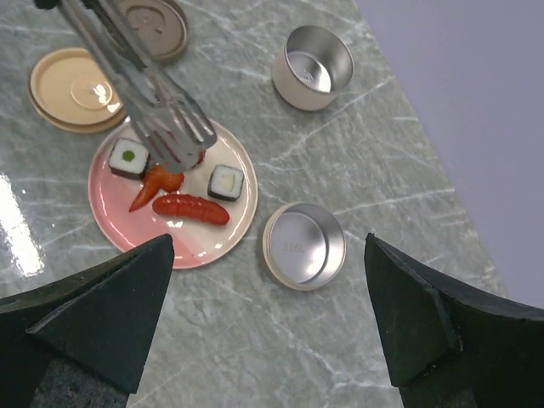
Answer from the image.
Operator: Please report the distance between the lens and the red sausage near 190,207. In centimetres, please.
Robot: 40.8 centimetres, roughly.
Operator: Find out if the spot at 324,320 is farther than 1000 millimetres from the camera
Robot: nope
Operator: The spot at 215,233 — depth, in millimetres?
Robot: It's 437 millimetres away.
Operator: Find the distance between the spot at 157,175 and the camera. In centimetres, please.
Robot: Roughly 41.2 centimetres from the viewpoint.
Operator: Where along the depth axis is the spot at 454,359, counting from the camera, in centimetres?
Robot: Estimated at 7.2 centimetres.
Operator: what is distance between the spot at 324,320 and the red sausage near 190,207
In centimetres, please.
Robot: roughly 24.5 centimetres
